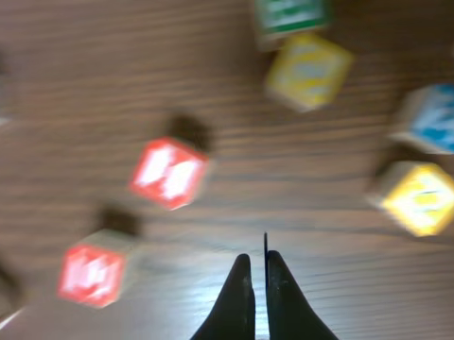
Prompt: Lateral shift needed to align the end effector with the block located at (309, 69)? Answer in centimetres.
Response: 3.0 cm right.

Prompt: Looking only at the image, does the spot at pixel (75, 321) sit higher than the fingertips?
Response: No.

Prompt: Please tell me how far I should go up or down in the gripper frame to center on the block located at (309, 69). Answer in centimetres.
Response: 5.2 cm up.

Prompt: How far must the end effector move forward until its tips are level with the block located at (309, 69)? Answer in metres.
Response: Around 0.098 m.

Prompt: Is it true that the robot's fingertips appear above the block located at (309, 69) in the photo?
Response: No.

